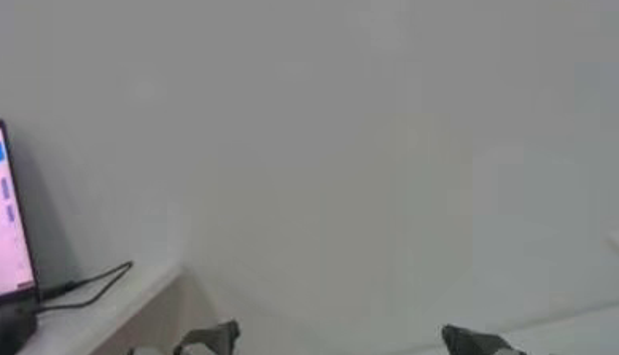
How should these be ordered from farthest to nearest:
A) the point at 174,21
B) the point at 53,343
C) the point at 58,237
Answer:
the point at 58,237 > the point at 174,21 > the point at 53,343

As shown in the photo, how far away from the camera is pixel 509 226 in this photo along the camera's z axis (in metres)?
0.637

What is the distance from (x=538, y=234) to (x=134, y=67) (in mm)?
555

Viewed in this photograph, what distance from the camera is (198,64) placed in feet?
2.220

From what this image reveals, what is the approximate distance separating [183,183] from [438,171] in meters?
0.334

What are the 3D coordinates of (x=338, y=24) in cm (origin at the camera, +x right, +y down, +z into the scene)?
(3.5, -18.2, 63.6)

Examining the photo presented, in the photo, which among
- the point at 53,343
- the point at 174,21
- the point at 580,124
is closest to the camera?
the point at 53,343

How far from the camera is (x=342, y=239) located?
677 mm

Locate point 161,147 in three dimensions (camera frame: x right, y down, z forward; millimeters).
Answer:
(-196, -39, 704)

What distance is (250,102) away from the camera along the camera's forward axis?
672 mm

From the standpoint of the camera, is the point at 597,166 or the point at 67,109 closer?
the point at 597,166

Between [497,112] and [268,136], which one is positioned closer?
[497,112]

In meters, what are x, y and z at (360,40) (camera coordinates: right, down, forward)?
(0.062, -0.163, 0.635)

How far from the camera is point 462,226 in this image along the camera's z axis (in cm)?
64.7

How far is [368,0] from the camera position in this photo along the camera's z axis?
0.626 meters

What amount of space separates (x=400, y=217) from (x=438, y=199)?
0.052m

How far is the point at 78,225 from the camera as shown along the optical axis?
74.8cm

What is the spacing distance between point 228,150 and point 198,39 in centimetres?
14.4

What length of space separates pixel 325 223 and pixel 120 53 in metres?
0.347

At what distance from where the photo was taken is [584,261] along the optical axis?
24.68 inches

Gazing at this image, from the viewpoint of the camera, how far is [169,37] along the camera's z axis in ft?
2.228

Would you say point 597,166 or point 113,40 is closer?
point 597,166

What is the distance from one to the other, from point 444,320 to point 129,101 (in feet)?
1.654
